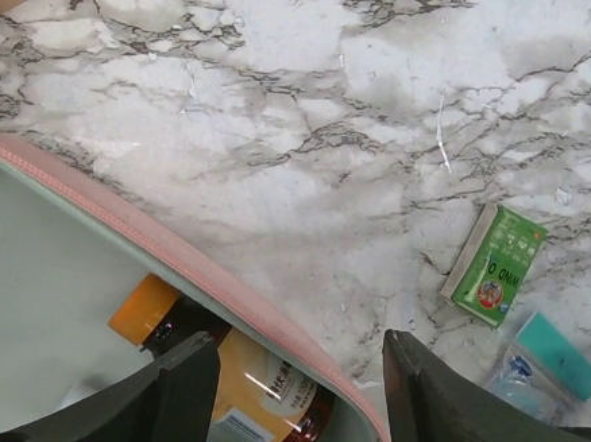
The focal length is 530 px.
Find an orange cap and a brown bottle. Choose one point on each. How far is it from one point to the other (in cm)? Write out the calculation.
Orange cap: at (153, 297), depth ≈ 21.7 cm
Brown bottle: at (270, 404), depth ≈ 22.0 cm
Gap across the image ≈ 6.6 cm
Depth gap = 22.0 − 21.7 = 0.3 cm
Distance = √(gap across the image² + depth gap²) = √(6.6² + 0.3²) = 6.6 cm
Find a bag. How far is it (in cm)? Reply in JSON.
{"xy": [15, 255], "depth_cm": 22.9}
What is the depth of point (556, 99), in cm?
29.3
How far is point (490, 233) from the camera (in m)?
0.270
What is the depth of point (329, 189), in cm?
26.7
